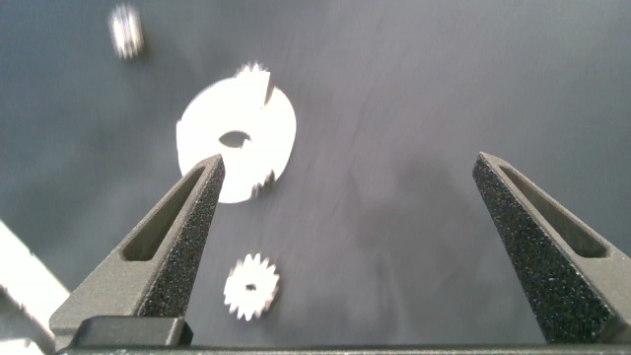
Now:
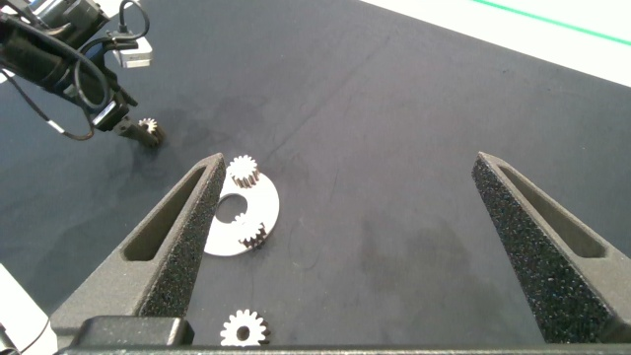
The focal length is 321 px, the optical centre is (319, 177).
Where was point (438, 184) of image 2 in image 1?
[495, 118]
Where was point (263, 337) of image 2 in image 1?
[275, 289]
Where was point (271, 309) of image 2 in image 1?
[283, 257]
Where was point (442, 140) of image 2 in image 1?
[506, 61]
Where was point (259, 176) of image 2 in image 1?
[274, 92]
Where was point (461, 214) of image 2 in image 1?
[521, 157]
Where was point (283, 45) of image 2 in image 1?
out of view
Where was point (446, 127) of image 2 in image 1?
[512, 44]
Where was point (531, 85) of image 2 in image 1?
out of view
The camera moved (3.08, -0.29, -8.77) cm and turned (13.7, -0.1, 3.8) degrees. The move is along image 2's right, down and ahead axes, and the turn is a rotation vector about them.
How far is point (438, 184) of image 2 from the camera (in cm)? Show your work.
Match in image 1: (495, 118)
Lens distortion: small
With the camera's turn undone = (495, 118) rotated by (-13.7, 0.1, -3.8) degrees = (491, 184)
Shift in x = 491 - 438 = 53 px
Pixels from centre = 491 - 319 = 172 px
Depth = (focal length · move right - pixels from centre · move ahead) / shift = (321 · 3.08 - 172 · (-8.77)) / 53 = (988.68 - (-1508.44)) / 53 = 2497.12 / 53 = 47.1 cm
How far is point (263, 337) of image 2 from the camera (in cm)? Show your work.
Match in image 1: (275, 289)
Lens distortion: small
With the camera's turn undone = (275, 289) rotated by (-13.7, 0.1, -3.8) degrees = (281, 388)
Shift in y = 388 - 337 = 51 px
Pixels from centre = 388 - 177 = 211 px
Depth = (focal length · move down - pixels from centre · move ahead) / shift = (321 · (-0.29) - 211 · (-8.77)) / 51 = (-93.09 - (-1850.47)) / 51 = 1757.38 / 51 = 34.5 cm
